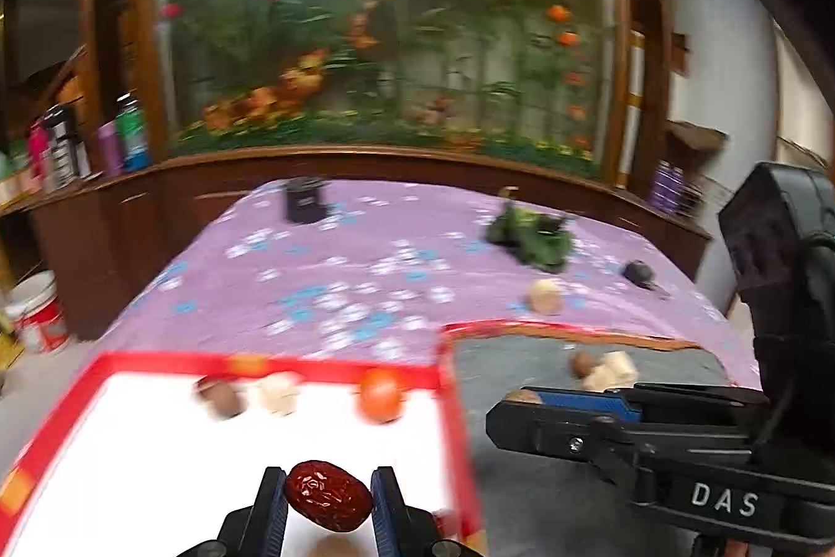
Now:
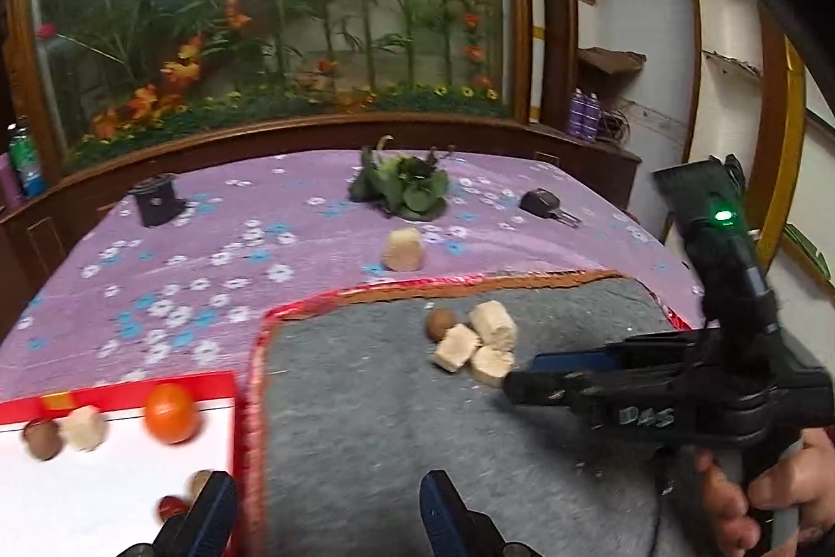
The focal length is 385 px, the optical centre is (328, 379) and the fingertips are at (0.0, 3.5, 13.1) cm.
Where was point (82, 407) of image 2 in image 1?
[280, 373]
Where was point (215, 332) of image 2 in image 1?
[393, 334]
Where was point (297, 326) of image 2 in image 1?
[471, 343]
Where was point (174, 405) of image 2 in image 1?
[395, 388]
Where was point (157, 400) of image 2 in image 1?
[374, 381]
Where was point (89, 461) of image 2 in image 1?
[282, 424]
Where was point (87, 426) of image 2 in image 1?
[290, 391]
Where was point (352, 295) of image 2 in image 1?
[512, 326]
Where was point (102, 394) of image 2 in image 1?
[301, 365]
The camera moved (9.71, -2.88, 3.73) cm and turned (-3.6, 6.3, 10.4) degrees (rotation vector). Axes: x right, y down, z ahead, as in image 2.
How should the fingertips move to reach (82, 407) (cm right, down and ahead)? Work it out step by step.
Same point in image 1: (280, 373)
Lens distortion: too large to triangulate
Depth by eye ~ 21.1 cm
Right of the camera ~ -15.8 cm
Down from the camera ~ 1.8 cm
From the fingertips = (right, down, depth) - fingertips = (-15.8, 1.8, 21.1) - (0.0, 3.5, 13.1) = (-15.8, -1.7, 8.0) cm
Would closing now pinch that exact spot? no
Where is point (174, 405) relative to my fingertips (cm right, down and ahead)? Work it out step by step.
Same point in image 1: (395, 388)
Lens distortion: small
Without the rotation = (395, 388) rotated by (3.6, -6.3, -10.4) degrees = (351, 356)
Shift in x = 351 - 174 = 177 px
Pixels from centre = 351 - 328 = 23 px
Depth = (focal length * move right - pixels from centre * move ahead) / shift = (385 * 9.71 - 23 * 3.73) / 177 = (3738.35 - 85.79) / 177 = 3652.56 / 177 = 20.6 cm
Right of the camera ~ -8.7 cm
Down from the camera ~ 1.5 cm
From the fingertips = (right, down, depth) - fingertips = (-8.7, 1.5, 20.6) - (0.0, 3.5, 13.1) = (-8.7, -2.0, 7.5) cm
Would closing now pinch that exact spot? no
